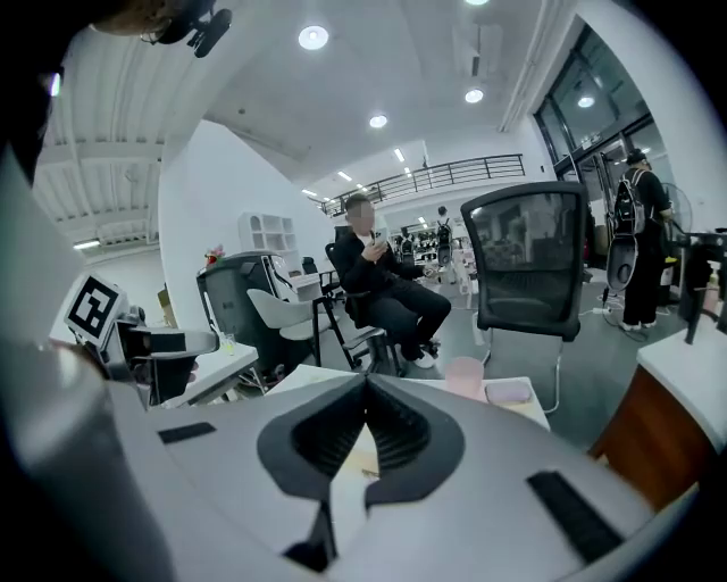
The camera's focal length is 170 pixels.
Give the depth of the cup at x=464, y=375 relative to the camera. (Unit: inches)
Around 11.5 in.
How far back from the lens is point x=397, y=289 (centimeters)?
It's about 113.6 cm away.
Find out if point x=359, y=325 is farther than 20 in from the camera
Yes
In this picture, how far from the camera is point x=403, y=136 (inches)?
Estimated at 180.9 in.
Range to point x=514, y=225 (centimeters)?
Roughly 51.0 cm from the viewpoint.
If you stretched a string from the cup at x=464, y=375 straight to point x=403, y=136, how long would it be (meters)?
~6.995 m
